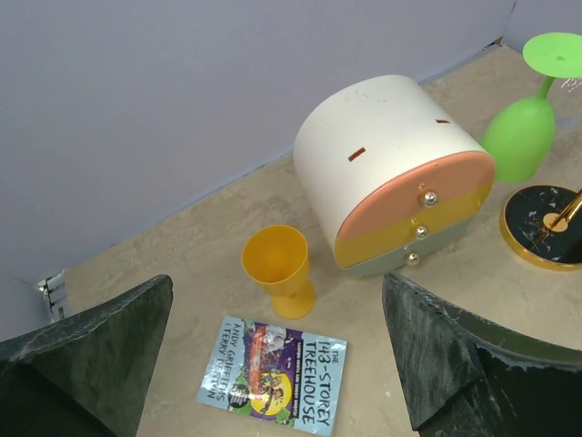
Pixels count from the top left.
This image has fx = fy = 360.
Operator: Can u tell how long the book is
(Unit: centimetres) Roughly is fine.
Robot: around 20 cm
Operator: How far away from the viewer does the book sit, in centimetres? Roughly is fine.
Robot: around 51 cm
